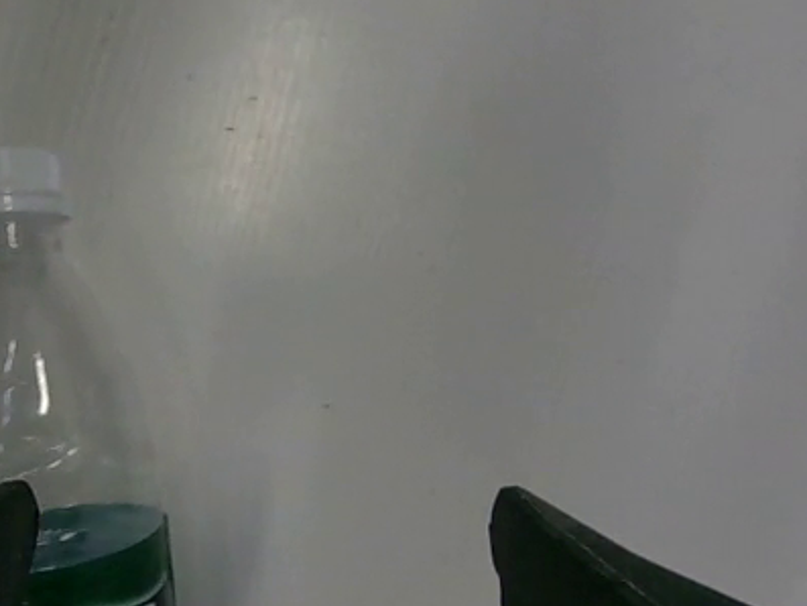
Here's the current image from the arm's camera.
Input: How far should the end effector advance along its axis to be level with the bottle at (25, 391)?
(A) 83 millimeters
(B) 140 millimeters
Output: A
Input: right of the claw: the bottle at (25, 391)?
(A) No
(B) Yes
Output: A
